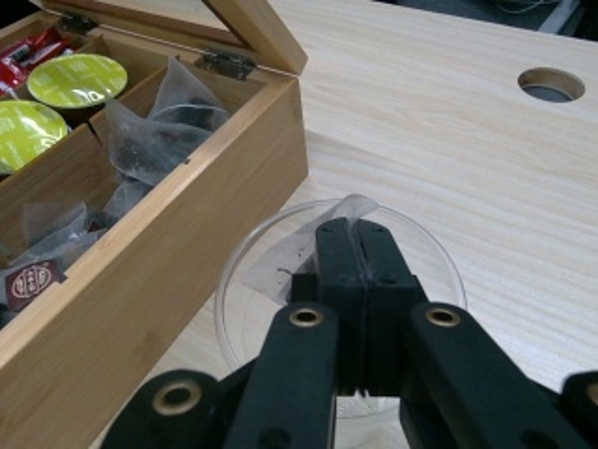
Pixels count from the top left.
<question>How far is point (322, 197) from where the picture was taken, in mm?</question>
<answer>267 mm, roughly.</answer>
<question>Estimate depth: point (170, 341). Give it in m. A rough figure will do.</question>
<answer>The camera is 0.21 m from point (170, 341).</answer>
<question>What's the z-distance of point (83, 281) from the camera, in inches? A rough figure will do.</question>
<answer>Estimated at 6 in.</answer>
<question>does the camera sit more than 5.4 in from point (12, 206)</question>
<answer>yep</answer>
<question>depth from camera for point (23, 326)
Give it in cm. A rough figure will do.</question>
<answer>14 cm from the camera.</answer>
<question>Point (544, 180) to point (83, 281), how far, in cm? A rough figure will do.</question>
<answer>Close to 27 cm.</answer>
